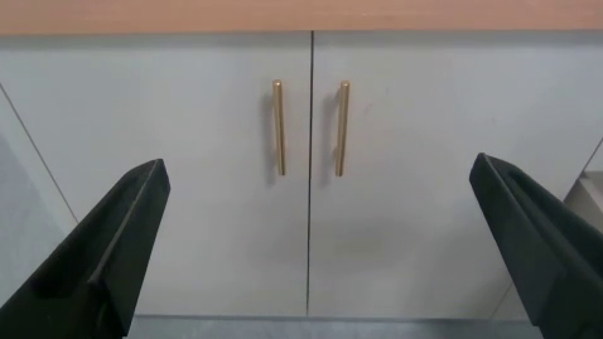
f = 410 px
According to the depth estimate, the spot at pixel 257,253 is 72.6 cm from the camera.
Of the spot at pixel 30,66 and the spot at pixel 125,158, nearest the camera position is the spot at pixel 30,66.
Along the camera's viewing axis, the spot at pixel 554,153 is 56.4 cm out.
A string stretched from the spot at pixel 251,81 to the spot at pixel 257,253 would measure 34.7 cm.
